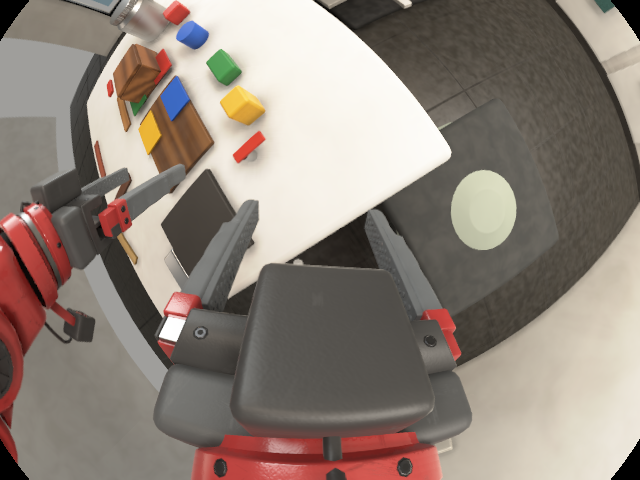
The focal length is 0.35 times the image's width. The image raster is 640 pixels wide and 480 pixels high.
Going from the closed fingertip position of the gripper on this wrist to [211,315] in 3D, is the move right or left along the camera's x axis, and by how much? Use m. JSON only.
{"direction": "left", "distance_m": 0.027}

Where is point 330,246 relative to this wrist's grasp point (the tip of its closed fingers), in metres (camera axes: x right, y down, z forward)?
(0.058, 0.052, 0.972)

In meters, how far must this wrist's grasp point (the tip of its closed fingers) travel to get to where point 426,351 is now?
0.128

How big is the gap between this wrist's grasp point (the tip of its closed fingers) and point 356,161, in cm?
17.4

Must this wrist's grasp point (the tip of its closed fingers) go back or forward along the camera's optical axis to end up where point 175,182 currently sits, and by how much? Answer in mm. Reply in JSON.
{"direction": "forward", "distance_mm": 22}

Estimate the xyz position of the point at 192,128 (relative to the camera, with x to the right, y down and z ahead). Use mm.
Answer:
(-235, -205, 338)

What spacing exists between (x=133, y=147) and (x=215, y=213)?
1.131 feet

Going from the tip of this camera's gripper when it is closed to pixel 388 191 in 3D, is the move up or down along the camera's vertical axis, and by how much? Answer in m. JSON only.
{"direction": "up", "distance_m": 0.049}

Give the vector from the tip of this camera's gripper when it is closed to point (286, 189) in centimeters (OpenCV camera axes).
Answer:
(-4.6, -5.7, 16.9)

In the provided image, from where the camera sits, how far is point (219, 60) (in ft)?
0.916

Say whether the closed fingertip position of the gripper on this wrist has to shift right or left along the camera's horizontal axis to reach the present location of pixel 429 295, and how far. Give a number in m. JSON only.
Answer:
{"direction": "right", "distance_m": 0.054}

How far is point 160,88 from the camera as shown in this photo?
1.142ft

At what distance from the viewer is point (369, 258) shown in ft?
3.633

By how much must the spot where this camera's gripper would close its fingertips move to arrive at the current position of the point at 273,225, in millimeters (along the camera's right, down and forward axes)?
(-69, -4, 187)

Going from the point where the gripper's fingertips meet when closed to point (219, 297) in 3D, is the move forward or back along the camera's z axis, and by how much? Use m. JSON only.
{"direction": "back", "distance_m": 0.080}

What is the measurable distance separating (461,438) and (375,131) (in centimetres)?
134.9

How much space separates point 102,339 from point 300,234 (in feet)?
12.372

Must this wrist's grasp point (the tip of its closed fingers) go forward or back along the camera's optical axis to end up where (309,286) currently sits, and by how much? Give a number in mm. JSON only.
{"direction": "back", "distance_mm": 122}

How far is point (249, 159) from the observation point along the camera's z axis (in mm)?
321

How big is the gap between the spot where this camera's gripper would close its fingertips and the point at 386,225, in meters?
0.055
